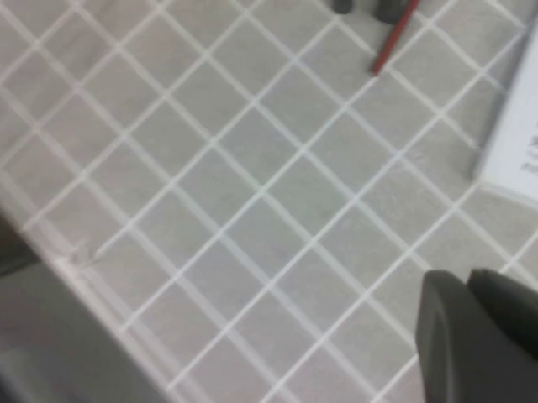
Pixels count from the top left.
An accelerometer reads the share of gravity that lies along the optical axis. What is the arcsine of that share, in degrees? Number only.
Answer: 81
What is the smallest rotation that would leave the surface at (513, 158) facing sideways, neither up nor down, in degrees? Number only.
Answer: 88
